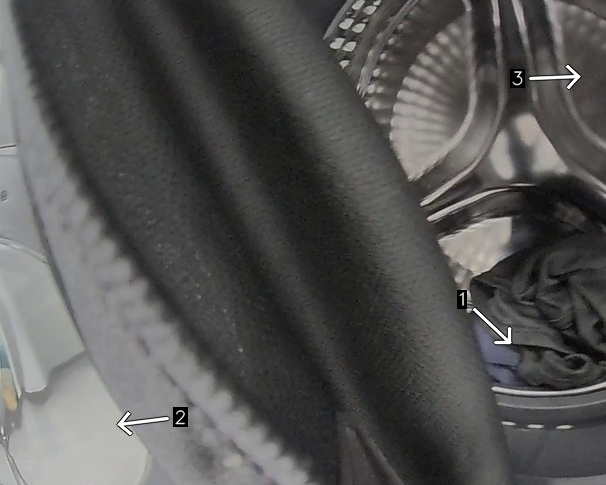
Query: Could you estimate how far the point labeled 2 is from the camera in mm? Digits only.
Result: 218
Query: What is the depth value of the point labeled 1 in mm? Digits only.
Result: 220
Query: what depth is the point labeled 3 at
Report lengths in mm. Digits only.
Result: 223
